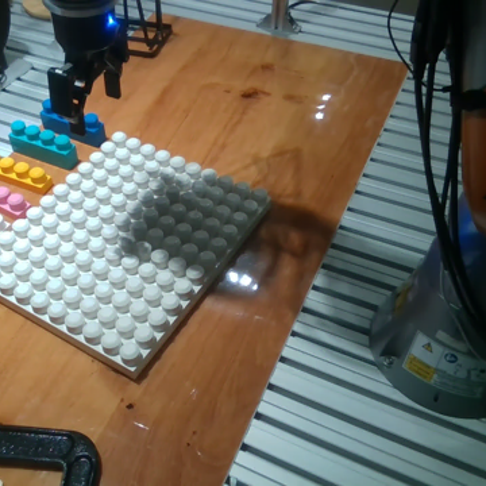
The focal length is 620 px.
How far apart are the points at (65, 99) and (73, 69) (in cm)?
3.7
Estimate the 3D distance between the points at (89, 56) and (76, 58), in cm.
2.3
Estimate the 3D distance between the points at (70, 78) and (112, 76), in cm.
12.2
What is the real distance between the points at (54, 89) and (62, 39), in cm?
5.8
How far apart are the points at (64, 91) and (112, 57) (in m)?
0.10
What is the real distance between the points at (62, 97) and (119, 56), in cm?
13.6
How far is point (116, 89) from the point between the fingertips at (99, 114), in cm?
4.5
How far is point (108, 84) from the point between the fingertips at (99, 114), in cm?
4.7
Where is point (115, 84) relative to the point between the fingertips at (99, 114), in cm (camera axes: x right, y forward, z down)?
2.1, 0.8, -4.2
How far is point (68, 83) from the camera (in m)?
0.72
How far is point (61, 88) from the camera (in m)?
0.73
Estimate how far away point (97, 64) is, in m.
0.76
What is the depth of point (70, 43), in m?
0.72
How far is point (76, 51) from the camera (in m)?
0.73
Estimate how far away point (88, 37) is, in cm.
71.2
